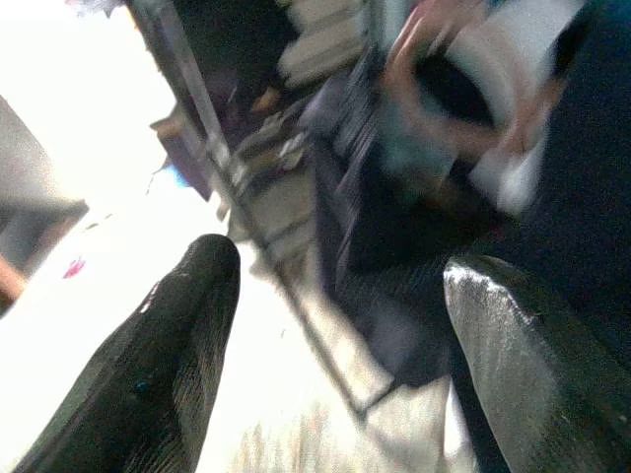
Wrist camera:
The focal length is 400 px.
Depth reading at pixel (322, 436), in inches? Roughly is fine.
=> Roughly 34 in.
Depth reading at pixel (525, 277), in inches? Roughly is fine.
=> Roughly 3 in from the viewpoint.
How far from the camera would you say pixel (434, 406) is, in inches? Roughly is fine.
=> About 33 in.
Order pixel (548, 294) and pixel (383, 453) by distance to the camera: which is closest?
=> Closer: pixel (548, 294)
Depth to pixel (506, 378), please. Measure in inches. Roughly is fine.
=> It's 3 in away.
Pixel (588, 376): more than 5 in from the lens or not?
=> No
